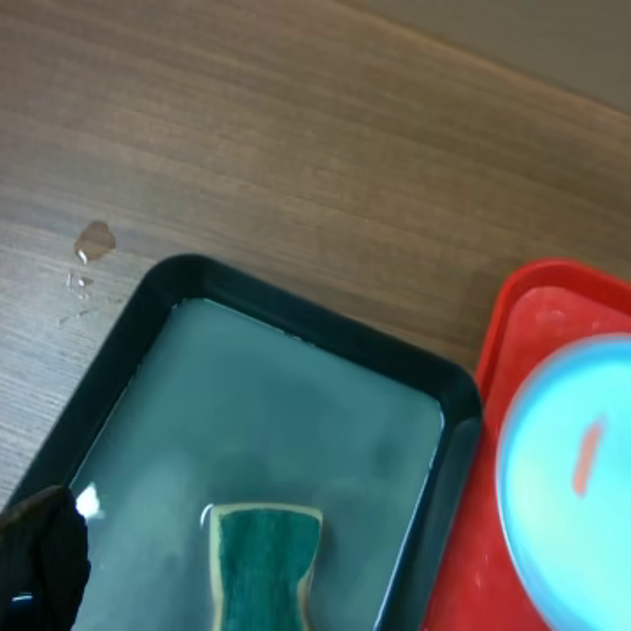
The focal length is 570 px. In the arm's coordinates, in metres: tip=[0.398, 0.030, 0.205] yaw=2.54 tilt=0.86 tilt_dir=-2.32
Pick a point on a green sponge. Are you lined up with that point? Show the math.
Green sponge: pixel (265, 533)
Where the gripper would land if lowered straight down: (296, 539)
Gap right in the picture ~ -0.015 m
Gap up in the picture ~ 0.003 m
Picture right, in the arm's axes = (cos(yaw), sin(yaw)) = (cos(2.54), sin(2.54)) = (-0.824, 0.566)
Picture up, in the arm's axes = (-sin(yaw), cos(yaw)) = (-0.566, -0.824)
Move = gap right * picture right + gap up * picture up = -0.015 * (-0.824, 0.566) + 0.003 * (-0.566, -0.824) = (0.011, -0.011) m
New position = tip + move = (0.398, 0.030) + (0.011, -0.011) = (0.409, 0.019) m
Length of the move = sqrt(0.011**2 + (-0.011)**2) = 0.016 m
Lined up (within 0.02 m)? 0.016 < 0.02, so yes
